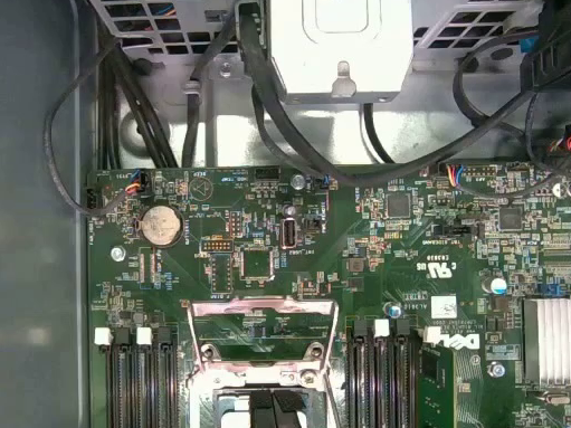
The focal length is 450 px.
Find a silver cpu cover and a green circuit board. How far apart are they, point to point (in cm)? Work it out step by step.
Silver cpu cover: at (564, 333), depth ≈ 21.7 cm
Green circuit board: at (408, 253), depth ≈ 22.9 cm
Gap in the image plane ≈ 8.4 cm
Depth gap = 22.9 − 21.7 = 1.2 cm
Straight-line distance = √(gap in the image plane² + depth gap²) = √(8.4² + 1.2²) = 8.5 cm
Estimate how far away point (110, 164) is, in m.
0.247
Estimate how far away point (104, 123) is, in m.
0.248
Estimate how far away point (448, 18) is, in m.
0.205
